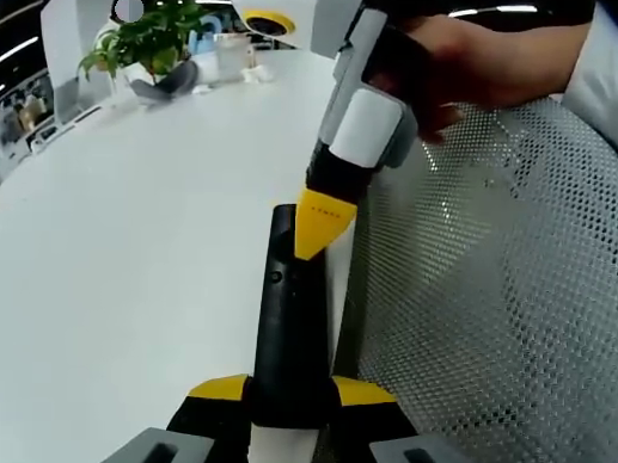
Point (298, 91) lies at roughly 465 mm from the camera.
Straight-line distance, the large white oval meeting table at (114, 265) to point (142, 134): 301 mm.
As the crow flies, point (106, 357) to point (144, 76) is 677 mm.
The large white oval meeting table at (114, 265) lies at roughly 159 mm from the camera.
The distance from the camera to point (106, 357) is 108 mm.
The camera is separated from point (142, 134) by 345 mm.
